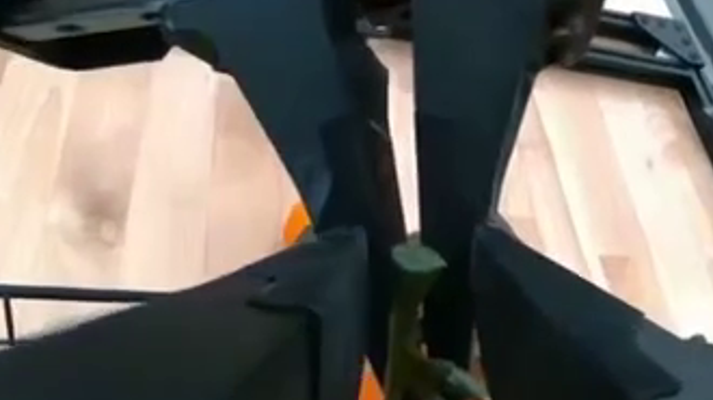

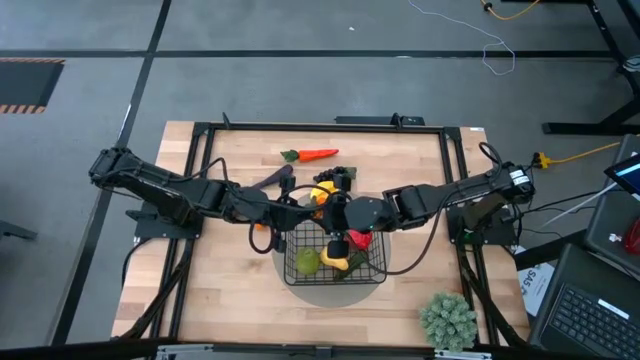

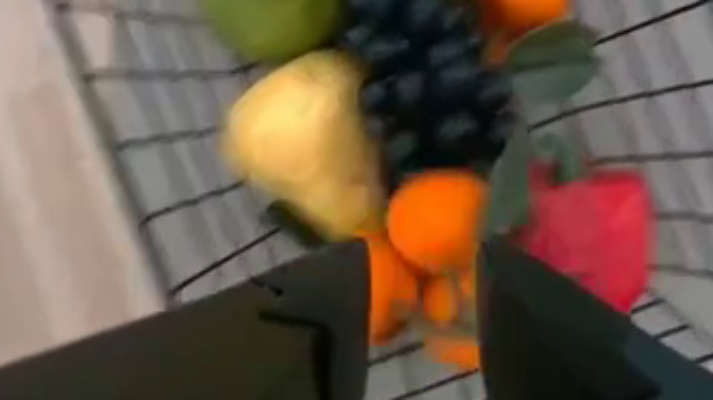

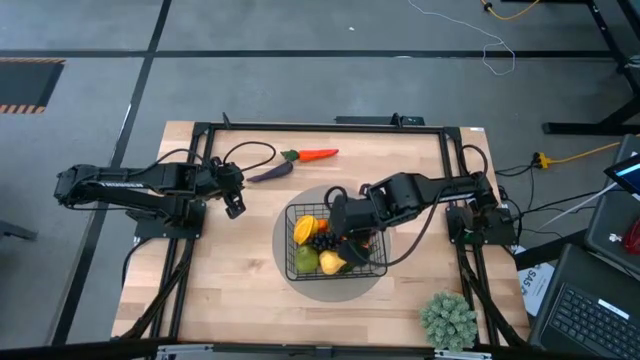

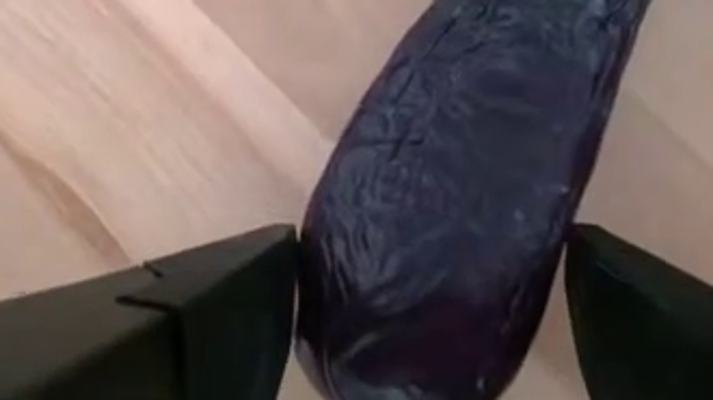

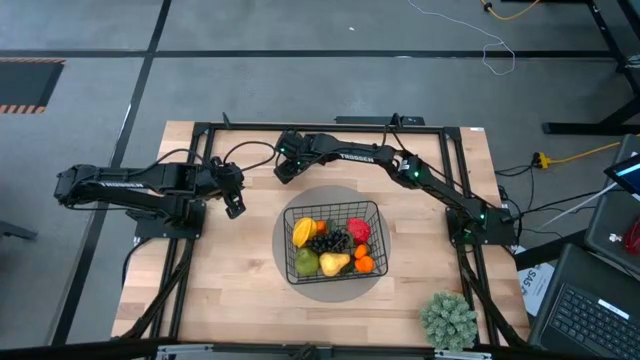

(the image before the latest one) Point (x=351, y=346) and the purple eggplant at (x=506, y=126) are 1.5 inches apart.
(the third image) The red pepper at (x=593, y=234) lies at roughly 11.8 inches from the camera.
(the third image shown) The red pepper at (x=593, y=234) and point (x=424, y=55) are 4.1 inches apart.
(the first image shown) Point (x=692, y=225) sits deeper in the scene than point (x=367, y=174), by 17.3 inches.
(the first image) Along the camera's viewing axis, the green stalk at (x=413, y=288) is 4.9 inches out.
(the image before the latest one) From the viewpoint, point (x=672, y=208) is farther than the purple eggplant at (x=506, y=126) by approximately 1.0 inches.
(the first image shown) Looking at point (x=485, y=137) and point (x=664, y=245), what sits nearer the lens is point (x=485, y=137).
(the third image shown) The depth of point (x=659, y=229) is 14.3 inches.
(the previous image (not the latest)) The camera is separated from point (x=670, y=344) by 3.1 inches.
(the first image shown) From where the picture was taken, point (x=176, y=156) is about 18.2 inches away.
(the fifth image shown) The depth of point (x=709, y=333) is 2.9 inches.
